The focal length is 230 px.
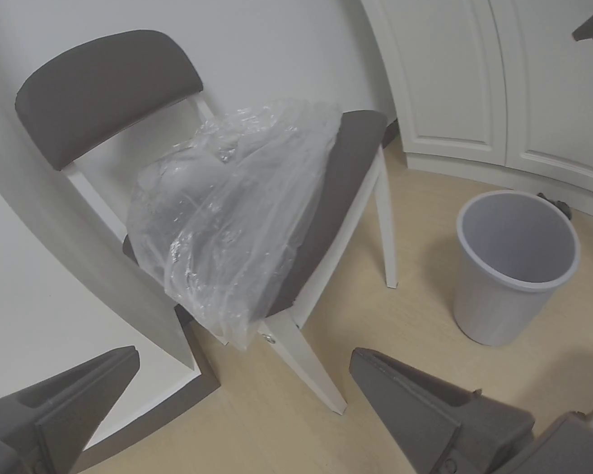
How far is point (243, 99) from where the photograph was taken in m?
0.645

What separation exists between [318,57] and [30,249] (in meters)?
1.034

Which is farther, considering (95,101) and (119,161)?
(119,161)

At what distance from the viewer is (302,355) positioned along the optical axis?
0.774 ft

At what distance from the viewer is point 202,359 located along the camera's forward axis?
1.825 feet

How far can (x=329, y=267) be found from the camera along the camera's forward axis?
0.253 metres

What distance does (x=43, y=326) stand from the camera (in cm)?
23.0

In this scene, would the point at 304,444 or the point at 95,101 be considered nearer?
the point at 95,101

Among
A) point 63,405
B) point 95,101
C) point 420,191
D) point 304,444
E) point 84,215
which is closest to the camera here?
point 63,405

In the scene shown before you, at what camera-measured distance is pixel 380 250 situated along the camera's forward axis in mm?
718

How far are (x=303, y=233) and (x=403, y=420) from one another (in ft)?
0.445

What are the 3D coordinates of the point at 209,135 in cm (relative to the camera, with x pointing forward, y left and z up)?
(36.5, 14.5, 17.8)

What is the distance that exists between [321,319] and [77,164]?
743 millimetres

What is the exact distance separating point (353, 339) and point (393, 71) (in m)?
0.862

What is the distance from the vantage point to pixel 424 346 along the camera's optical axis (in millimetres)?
468

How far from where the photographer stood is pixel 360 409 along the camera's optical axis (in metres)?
0.413

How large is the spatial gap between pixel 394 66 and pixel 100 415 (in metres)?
1.012

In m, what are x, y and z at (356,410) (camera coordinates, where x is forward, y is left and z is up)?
(0.413, -0.137, -0.347)

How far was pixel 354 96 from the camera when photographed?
962 mm

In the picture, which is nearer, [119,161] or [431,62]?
[119,161]

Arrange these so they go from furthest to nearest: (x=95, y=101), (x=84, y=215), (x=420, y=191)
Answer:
(x=420, y=191) → (x=84, y=215) → (x=95, y=101)

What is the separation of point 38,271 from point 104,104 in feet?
1.025

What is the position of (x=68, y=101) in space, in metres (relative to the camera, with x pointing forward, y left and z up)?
(0.240, 0.372, 0.240)
